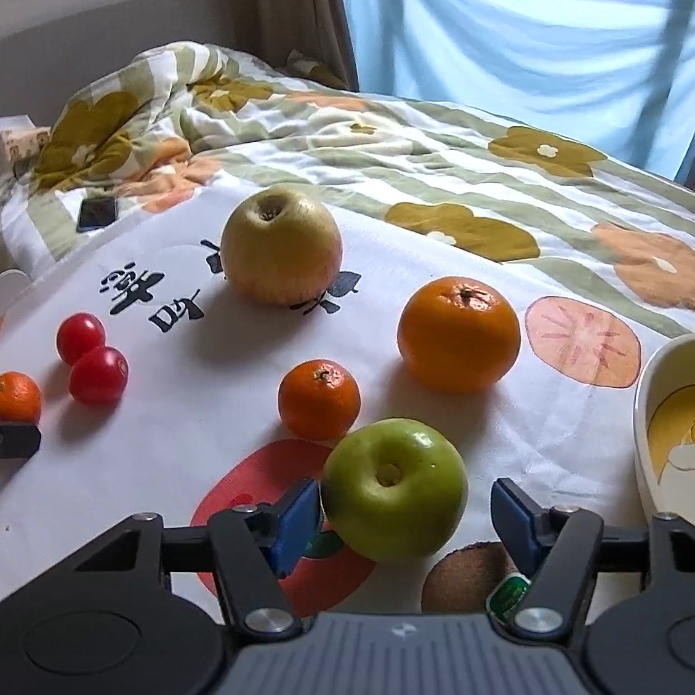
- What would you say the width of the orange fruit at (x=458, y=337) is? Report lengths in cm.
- 6.0 centimetres
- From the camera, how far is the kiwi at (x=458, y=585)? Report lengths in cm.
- 13.0 centimetres
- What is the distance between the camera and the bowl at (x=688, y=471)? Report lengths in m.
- 0.204 metres
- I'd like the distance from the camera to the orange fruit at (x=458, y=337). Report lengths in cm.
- 20.8 centimetres
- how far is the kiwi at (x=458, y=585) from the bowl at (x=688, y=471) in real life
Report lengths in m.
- 0.153 metres
